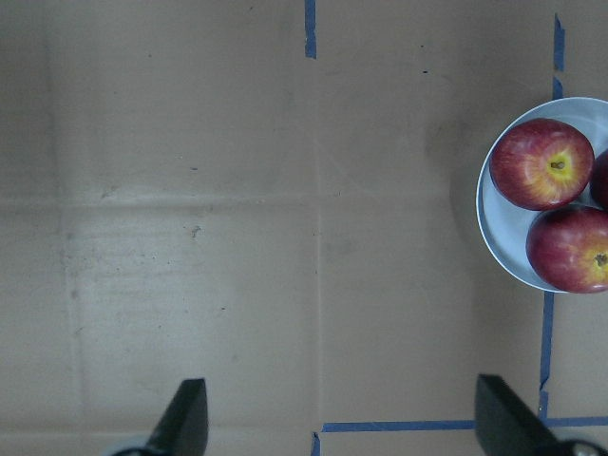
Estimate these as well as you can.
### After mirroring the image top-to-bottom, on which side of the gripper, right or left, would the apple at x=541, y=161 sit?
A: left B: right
B: right

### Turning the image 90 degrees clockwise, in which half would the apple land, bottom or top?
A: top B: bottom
B: bottom

